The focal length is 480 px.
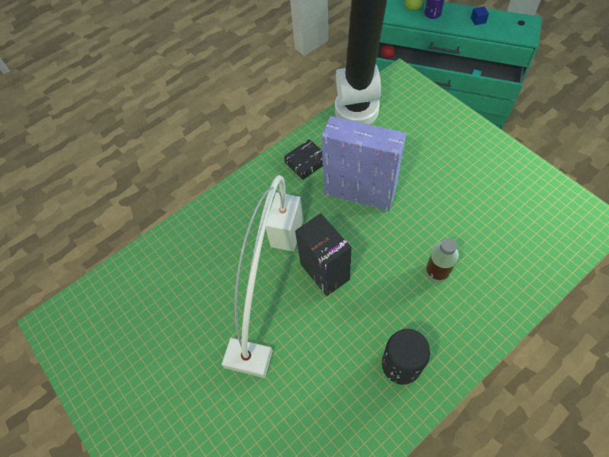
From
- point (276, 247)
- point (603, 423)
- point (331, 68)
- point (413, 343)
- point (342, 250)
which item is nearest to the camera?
point (413, 343)

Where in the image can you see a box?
(304, 159)

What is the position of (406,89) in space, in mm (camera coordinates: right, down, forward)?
(275, -376, 1299)

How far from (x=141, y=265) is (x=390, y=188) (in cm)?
58.2

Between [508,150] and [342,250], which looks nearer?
[342,250]

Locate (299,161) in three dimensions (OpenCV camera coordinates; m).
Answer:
(-0.012, -0.164, 1.172)

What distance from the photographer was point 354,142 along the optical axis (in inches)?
37.45

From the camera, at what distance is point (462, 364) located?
0.940 meters

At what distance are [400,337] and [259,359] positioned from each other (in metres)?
0.279

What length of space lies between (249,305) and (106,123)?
1999 millimetres

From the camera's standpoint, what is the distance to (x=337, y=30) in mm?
2710

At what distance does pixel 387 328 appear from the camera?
98.4cm

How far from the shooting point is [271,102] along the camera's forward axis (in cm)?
247.4

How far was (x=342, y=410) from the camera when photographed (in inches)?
35.95

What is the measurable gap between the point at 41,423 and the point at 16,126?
1544 millimetres

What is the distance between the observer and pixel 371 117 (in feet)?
4.014

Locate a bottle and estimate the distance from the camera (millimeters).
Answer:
(441, 260), 945 millimeters

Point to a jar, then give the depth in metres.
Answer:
(405, 356), 0.833 metres

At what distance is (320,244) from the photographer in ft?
2.981

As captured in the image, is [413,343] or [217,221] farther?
[217,221]
